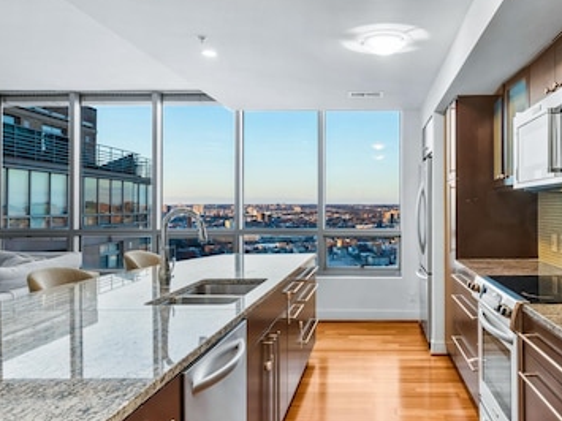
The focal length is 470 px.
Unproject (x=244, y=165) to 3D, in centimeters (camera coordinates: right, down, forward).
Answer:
(-41, -56, 599)

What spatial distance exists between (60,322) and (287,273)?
148cm

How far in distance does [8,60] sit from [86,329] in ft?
14.0

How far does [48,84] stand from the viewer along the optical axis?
5883 millimetres

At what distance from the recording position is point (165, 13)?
284 cm

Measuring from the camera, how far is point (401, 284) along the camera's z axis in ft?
17.7

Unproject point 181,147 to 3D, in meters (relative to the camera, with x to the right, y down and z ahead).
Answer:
(-1.18, -0.77, 6.13)

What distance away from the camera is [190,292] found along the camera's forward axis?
2663mm

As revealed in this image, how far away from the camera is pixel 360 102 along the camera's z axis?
498 cm

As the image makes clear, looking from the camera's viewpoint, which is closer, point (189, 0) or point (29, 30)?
point (189, 0)

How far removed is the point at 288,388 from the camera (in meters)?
2.84

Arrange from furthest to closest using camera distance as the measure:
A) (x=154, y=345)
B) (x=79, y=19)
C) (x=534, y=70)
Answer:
(x=79, y=19) → (x=534, y=70) → (x=154, y=345)

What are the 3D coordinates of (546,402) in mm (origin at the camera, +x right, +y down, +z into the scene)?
(929, 677, 1501)

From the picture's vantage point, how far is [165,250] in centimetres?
267

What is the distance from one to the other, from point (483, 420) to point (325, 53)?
2591mm

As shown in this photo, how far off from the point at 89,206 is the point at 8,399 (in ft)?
18.5

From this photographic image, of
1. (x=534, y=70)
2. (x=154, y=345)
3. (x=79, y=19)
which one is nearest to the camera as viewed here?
(x=154, y=345)

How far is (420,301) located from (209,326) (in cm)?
387

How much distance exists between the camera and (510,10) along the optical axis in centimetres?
192

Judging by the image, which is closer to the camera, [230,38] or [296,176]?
[230,38]

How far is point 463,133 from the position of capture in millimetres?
3495

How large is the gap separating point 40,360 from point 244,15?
2168 mm

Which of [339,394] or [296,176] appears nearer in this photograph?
[339,394]
